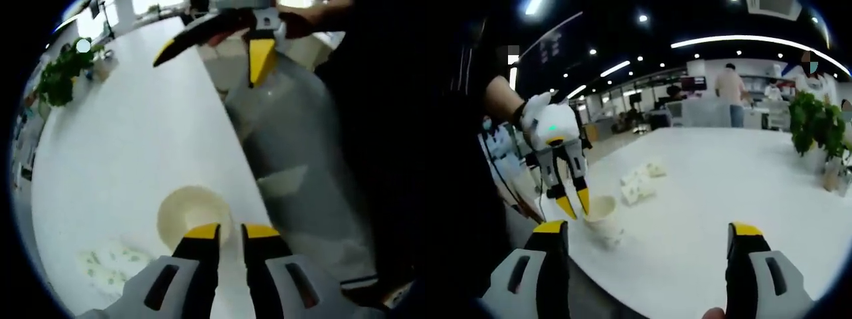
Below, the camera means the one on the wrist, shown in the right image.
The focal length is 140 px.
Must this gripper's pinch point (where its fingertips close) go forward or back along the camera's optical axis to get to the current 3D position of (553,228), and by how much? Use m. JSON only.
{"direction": "back", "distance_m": 0.050}

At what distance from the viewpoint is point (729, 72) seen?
1724mm

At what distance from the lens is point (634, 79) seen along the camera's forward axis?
5176 mm

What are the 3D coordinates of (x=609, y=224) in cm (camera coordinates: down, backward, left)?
(10.6, -21.5, 6.2)

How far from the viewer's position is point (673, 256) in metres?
0.215

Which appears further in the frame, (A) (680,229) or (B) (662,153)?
(B) (662,153)

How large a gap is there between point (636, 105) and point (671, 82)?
1.681 meters

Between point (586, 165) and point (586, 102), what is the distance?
613.7 cm

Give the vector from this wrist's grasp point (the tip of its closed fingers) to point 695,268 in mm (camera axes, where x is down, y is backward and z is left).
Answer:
(128, -52, -73)

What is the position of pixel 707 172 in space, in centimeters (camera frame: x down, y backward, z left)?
(3.9, -46.2, -21.4)

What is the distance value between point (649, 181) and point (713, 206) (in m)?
0.185

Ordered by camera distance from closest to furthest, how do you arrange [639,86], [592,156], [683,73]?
[592,156] → [683,73] → [639,86]

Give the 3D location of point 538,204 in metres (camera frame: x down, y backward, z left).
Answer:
(0.179, -0.440, 0.454)

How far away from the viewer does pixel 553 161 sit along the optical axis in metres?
0.194

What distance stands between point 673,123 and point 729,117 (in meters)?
1.504

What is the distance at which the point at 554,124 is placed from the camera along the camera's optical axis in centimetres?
14.5

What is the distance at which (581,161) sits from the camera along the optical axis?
0.218 meters

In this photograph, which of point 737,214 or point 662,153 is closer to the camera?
point 737,214

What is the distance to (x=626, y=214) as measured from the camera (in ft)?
1.136

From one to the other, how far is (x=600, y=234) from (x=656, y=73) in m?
6.040

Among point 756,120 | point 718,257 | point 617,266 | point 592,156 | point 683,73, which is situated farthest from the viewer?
point 683,73

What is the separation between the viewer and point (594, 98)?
527.4 cm

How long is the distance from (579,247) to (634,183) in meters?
0.222

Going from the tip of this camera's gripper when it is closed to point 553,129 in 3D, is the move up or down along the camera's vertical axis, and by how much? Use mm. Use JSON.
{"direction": "up", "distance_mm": 95}

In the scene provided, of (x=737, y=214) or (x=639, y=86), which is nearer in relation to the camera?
(x=737, y=214)

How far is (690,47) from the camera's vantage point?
10.867ft

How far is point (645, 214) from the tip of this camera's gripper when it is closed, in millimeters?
224
